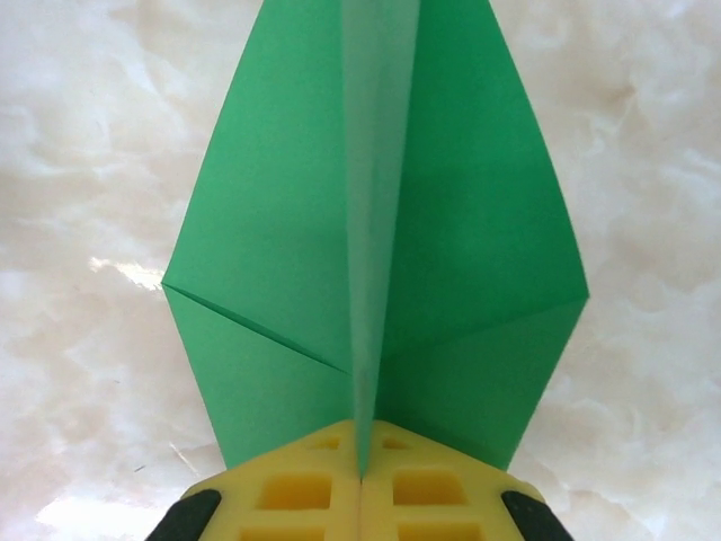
Work out how far the surface at (x=453, y=198) is from the camera's viewpoint. Round it. Tell me briefly. -> That's 10 centimetres.
From the camera, how far is the paper plane at (x=282, y=283)? Round it. Tell me briefly. -> 10 centimetres from the camera.
Distance of the surface at (x=608, y=506) from the lens? Round it. Tell me briefly. -> It's 13 centimetres away.
Looking at this photo, what's the depth of the surface at (x=140, y=193)? Round it. Tell me briefly. -> Roughly 12 centimetres.
Need depth of the surface at (x=228, y=388) from the camera. Round it. Tell me briefly. -> 10 centimetres, roughly.
